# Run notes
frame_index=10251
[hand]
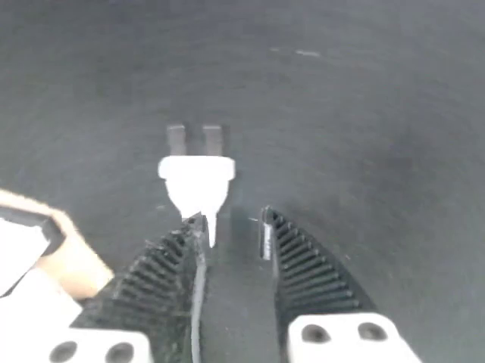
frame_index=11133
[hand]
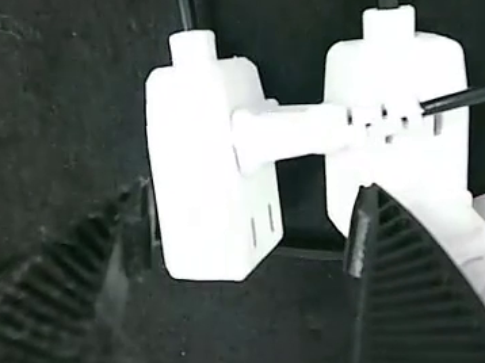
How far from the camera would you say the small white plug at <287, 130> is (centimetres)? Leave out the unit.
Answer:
13.3
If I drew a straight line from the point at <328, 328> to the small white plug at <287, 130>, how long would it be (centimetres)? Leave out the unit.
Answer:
7.6
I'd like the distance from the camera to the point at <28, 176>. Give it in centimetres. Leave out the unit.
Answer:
16.4
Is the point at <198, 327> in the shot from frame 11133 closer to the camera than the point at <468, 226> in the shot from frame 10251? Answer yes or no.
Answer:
No
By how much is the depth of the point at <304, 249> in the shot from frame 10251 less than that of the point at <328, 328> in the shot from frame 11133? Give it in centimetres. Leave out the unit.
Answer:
8.2
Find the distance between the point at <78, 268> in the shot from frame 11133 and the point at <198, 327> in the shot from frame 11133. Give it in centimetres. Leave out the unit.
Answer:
8.8
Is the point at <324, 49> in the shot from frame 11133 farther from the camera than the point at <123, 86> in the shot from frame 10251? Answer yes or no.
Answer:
Yes
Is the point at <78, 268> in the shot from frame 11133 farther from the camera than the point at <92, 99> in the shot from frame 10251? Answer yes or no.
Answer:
No
